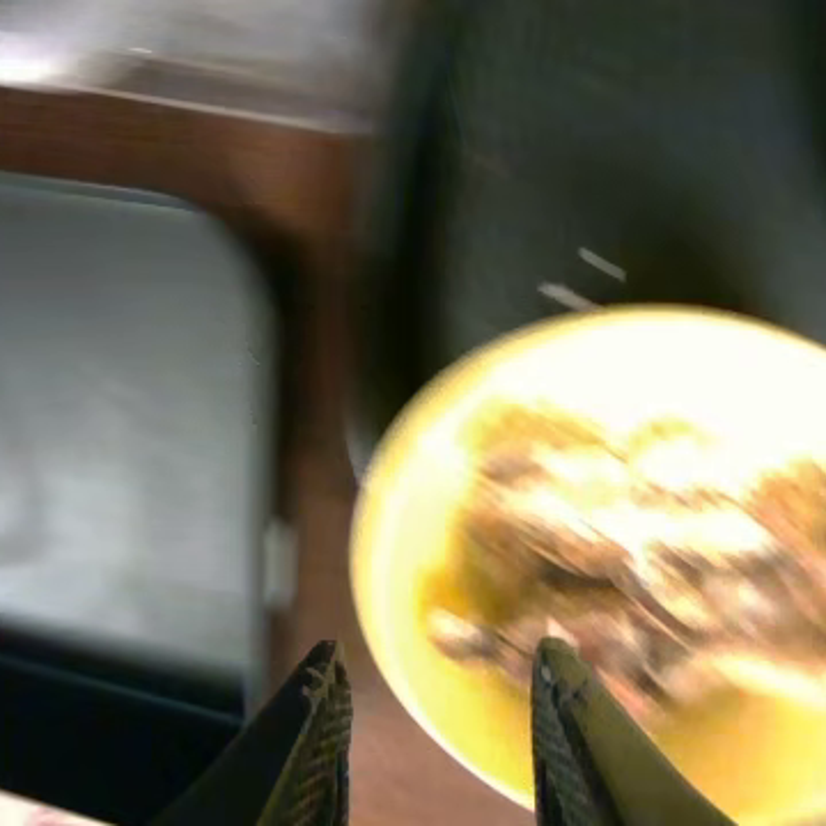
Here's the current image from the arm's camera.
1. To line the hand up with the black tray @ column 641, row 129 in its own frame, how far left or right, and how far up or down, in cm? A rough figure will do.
right: 4 centimetres and up: 6 centimetres
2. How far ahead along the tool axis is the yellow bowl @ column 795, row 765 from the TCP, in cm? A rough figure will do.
4 centimetres
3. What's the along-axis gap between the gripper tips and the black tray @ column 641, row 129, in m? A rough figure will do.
0.10 metres
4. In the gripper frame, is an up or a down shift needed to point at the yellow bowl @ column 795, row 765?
down
